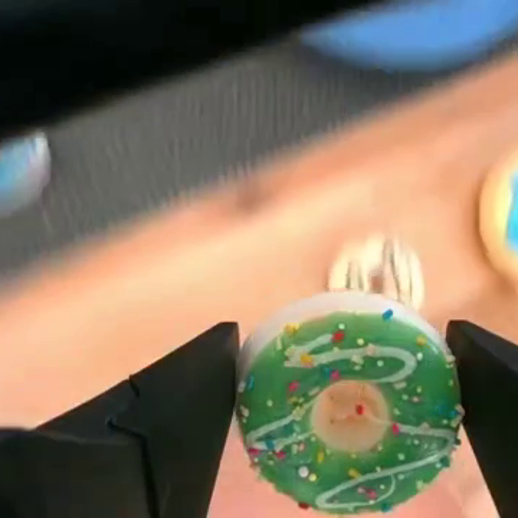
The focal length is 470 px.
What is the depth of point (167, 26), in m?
0.227
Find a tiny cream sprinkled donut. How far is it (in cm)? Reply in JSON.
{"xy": [376, 266], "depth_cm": 24.5}
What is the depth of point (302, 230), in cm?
23.8
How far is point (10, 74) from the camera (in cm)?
21.3
